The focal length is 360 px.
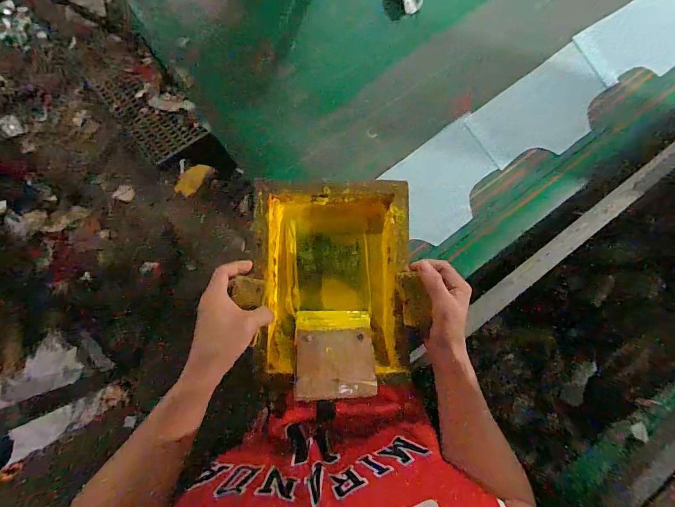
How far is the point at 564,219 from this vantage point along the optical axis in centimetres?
64.4

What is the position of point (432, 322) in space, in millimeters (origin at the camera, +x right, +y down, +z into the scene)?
(122, 89, 460)

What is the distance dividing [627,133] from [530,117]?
0.188 meters

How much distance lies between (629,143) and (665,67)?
17.7 centimetres

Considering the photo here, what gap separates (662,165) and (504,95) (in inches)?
12.79

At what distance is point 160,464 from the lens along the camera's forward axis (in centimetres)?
38.7

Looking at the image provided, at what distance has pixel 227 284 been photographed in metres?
0.436

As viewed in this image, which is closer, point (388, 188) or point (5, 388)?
point (388, 188)

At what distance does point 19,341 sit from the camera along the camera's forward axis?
3.414 ft

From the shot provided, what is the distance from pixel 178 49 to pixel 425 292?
529mm

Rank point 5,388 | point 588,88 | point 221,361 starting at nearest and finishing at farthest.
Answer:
1. point 221,361
2. point 588,88
3. point 5,388

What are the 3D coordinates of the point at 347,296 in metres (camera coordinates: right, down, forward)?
(0.014, 0.062, 0.511)

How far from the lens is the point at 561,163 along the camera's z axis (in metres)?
0.655

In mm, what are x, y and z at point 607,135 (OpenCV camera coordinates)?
(495, -217, 655)

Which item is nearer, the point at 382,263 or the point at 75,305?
the point at 382,263

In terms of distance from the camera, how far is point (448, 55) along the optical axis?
2.072 feet

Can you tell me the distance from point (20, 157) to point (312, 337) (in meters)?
1.444

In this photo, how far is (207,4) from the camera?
0.558m

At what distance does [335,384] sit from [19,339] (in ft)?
3.612

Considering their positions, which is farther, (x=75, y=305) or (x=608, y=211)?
(x=75, y=305)

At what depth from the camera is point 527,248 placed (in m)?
0.625

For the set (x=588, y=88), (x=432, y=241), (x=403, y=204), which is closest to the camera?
(x=403, y=204)

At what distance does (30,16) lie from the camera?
138.7 centimetres
